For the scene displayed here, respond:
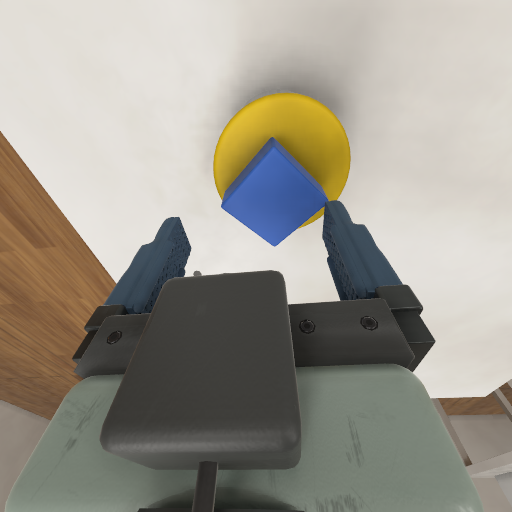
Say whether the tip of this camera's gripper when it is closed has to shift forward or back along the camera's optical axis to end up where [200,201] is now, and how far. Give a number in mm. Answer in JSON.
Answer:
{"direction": "forward", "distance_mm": 120}

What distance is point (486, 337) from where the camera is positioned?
467 millimetres

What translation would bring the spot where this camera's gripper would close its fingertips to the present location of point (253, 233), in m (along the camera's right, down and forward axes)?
(-0.001, -0.010, 0.149)

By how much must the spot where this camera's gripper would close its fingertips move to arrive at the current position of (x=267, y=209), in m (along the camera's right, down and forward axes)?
(0.010, -0.013, 0.005)

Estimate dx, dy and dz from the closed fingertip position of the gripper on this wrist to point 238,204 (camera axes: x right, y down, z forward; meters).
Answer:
(-0.010, -0.016, 0.003)

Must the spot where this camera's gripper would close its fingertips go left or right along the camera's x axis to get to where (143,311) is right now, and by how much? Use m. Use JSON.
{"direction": "left", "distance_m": 0.048}

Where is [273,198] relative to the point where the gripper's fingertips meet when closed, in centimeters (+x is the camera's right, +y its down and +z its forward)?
(1.4, -1.9, -0.1)

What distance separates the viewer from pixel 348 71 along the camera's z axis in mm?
196

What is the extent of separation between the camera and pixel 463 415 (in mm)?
3106

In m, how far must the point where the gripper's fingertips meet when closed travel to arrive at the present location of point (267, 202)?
0.020

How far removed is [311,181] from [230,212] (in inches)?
2.36

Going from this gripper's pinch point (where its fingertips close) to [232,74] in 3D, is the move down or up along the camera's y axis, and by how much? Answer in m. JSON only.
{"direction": "up", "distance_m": 0.138}

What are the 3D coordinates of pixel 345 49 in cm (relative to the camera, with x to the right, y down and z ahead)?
(7.3, -16.9, 18.7)

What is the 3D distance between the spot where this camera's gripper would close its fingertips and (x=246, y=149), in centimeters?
5.5

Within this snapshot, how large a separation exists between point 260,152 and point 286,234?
0.201ft

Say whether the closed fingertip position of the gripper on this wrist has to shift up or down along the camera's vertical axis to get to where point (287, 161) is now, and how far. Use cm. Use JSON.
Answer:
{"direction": "up", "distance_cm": 3.8}

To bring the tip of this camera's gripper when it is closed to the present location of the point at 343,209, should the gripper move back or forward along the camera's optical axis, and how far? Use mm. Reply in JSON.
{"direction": "back", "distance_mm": 24}

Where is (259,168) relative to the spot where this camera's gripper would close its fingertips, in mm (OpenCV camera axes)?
(4, -35, -14)

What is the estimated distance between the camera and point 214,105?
21.3 cm

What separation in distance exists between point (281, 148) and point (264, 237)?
6.4 cm
